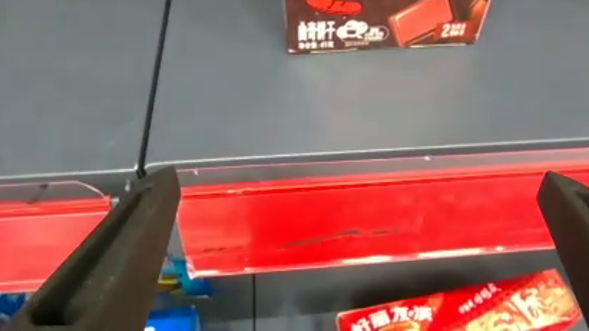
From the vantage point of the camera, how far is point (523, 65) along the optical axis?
20.9 cm

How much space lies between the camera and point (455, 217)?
0.191m

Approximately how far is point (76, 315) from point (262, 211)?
10.8 cm

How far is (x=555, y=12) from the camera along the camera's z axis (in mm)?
227

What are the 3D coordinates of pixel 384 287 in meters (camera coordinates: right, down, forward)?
(0.105, 0.142, 0.529)

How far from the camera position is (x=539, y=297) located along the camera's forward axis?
434mm

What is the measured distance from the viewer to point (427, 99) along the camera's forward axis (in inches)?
7.84

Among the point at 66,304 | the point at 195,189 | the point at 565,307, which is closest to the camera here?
the point at 66,304

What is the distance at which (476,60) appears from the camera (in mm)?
211

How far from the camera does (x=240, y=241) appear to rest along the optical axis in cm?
19.3

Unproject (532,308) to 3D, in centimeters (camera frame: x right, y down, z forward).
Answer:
(23.1, 13.9, 42.9)

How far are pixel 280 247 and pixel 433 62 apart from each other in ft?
0.354

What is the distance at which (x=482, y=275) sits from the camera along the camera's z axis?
0.526 meters

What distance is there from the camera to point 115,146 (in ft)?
0.631

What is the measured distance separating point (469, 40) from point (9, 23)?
8.53 inches

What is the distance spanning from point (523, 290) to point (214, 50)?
385 millimetres

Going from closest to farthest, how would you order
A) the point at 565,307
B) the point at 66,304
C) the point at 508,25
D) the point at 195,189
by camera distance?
the point at 66,304, the point at 195,189, the point at 508,25, the point at 565,307

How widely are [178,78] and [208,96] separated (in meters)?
0.018

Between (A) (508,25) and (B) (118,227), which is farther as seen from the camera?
(A) (508,25)

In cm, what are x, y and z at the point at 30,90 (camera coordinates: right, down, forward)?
(-11.2, -3.2, 21.1)

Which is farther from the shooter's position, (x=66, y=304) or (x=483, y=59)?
(x=483, y=59)

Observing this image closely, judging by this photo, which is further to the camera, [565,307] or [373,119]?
[565,307]

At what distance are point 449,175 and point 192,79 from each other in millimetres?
117
